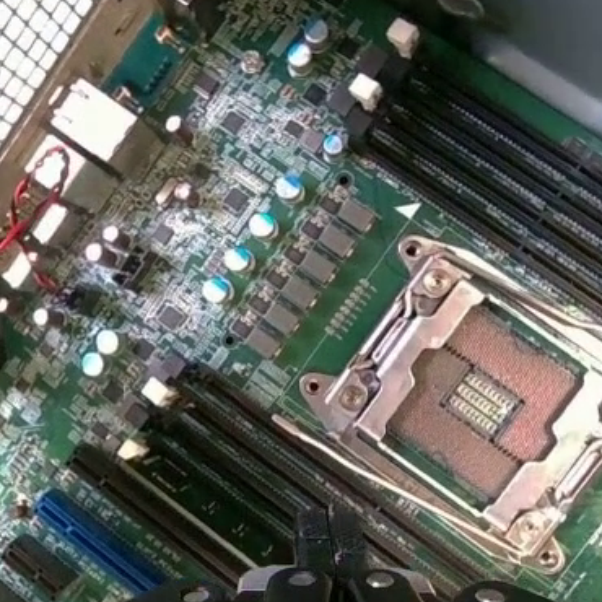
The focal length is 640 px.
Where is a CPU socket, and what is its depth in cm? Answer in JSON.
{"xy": [487, 401], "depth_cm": 20.7}
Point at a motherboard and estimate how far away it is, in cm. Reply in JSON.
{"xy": [321, 306], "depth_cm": 21.5}
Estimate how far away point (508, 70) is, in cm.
20.6
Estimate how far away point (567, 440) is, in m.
0.199
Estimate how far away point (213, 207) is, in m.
0.220
